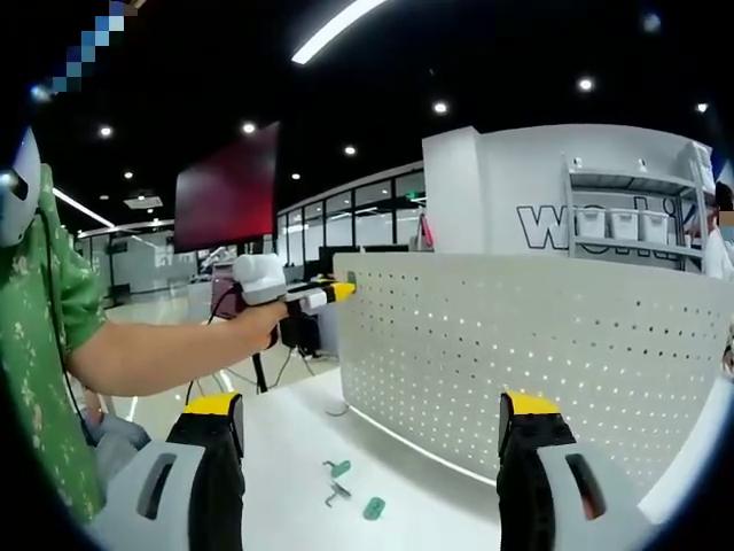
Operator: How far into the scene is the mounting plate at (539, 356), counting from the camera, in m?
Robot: About 0.228 m.
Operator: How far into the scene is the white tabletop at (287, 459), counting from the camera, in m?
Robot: About 0.355 m.
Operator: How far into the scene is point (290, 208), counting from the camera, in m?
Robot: About 5.891 m.
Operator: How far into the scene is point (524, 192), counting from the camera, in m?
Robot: About 2.103 m.
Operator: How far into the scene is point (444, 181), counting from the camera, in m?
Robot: About 2.528 m.
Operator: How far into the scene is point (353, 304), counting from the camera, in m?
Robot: About 0.476 m.
